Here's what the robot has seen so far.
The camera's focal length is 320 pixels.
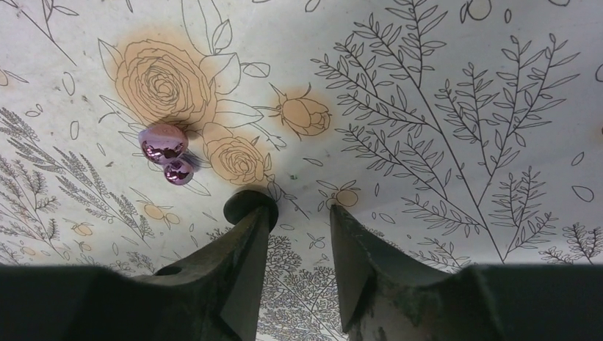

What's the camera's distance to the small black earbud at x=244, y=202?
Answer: About 15.0 centimetres
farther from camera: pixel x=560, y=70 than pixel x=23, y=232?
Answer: No
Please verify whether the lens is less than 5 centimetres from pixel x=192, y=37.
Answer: No
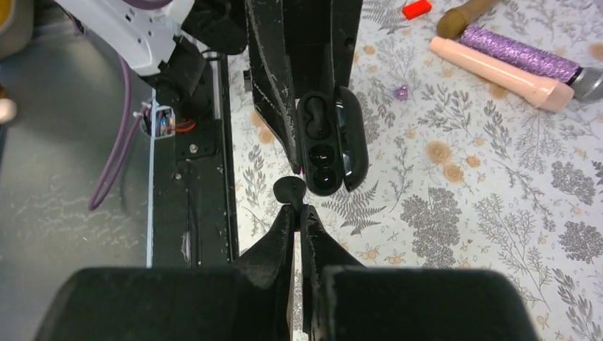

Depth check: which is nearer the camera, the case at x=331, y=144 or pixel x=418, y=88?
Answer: The case at x=331, y=144
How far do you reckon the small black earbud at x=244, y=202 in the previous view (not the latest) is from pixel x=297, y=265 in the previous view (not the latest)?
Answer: About 5.7 centimetres
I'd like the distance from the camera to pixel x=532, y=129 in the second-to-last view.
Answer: About 11.2 centimetres
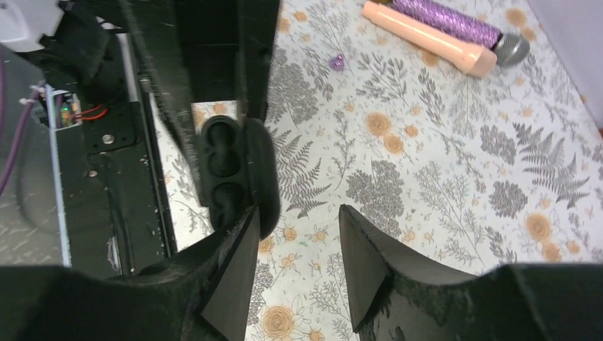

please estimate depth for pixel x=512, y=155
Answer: About 50.8 centimetres
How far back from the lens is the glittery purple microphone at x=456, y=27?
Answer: About 52.5 centimetres
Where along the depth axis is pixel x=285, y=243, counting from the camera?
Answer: About 44.5 centimetres
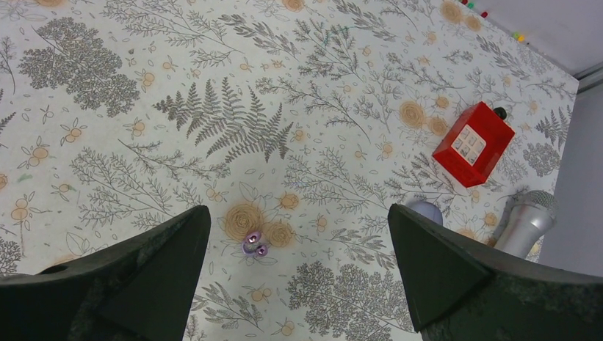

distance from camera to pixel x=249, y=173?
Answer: About 35.9 centimetres
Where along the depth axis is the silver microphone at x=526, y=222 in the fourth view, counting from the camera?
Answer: About 39.2 centimetres
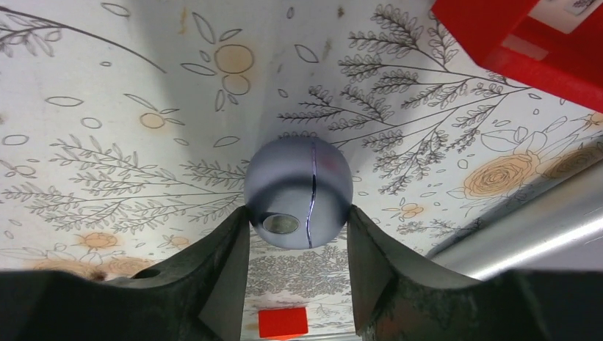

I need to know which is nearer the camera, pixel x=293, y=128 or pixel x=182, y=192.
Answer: Pixel x=293, y=128
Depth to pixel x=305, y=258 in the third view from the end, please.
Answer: About 44.2 centimetres
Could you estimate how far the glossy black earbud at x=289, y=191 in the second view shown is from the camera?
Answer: About 14.9 centimetres
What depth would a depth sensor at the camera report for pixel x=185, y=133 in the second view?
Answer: About 55.7 centimetres
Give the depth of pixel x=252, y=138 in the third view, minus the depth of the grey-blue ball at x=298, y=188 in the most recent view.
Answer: 2.8 centimetres
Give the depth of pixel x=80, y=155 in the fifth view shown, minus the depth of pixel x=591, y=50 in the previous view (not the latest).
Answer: -38.2 centimetres
